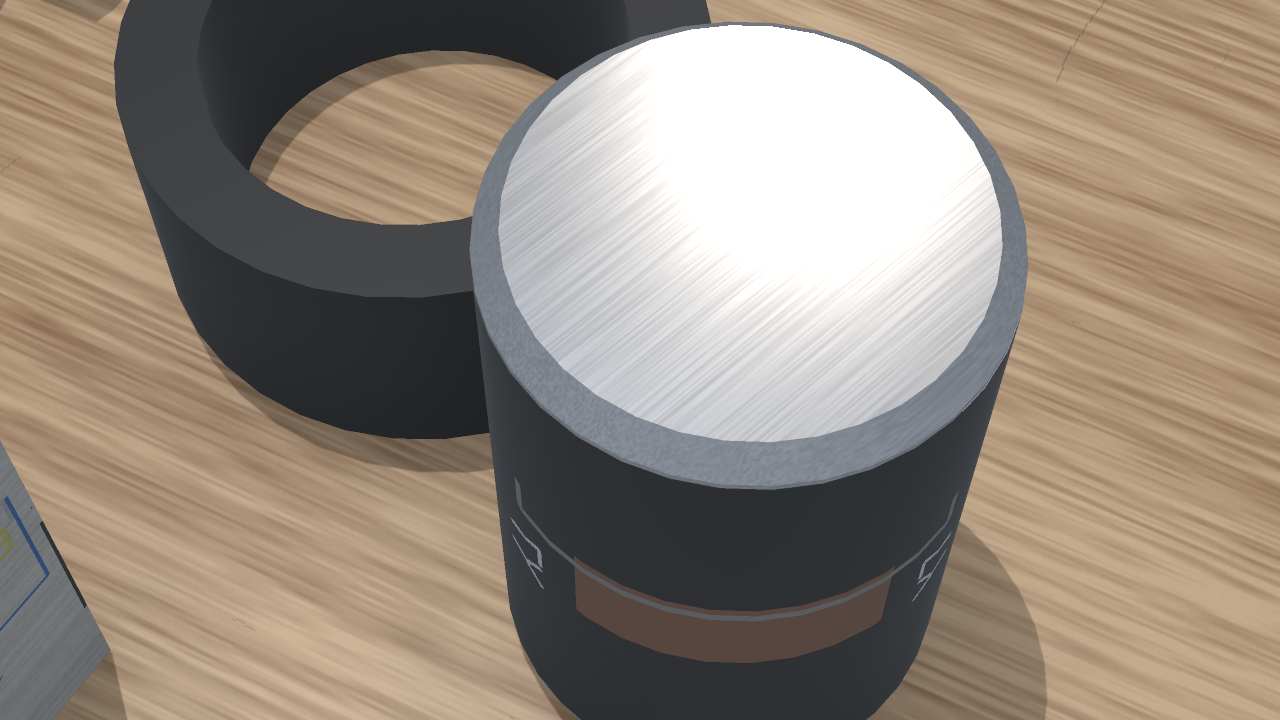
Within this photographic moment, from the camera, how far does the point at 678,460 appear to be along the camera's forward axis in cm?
26.3

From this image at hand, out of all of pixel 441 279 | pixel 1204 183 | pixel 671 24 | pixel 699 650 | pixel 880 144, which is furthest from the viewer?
pixel 1204 183

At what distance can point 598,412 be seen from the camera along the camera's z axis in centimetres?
26.6

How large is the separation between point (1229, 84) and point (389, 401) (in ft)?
0.601

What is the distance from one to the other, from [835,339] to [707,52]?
49 mm

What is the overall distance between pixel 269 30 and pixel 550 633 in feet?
0.453

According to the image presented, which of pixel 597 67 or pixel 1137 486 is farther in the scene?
pixel 1137 486

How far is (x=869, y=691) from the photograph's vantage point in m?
0.342

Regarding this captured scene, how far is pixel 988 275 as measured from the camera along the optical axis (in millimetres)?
275

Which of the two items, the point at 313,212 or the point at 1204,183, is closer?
the point at 313,212

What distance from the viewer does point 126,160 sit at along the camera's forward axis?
0.419 metres

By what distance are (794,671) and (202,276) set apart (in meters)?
0.126

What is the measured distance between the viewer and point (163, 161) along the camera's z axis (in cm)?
36.0

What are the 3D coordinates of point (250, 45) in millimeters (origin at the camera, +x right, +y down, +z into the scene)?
(-73, -59, 400)

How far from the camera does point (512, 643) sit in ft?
1.203

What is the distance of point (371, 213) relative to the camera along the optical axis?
0.413 m

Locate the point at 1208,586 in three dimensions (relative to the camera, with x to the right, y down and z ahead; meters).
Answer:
(0.100, 0.040, 0.373)
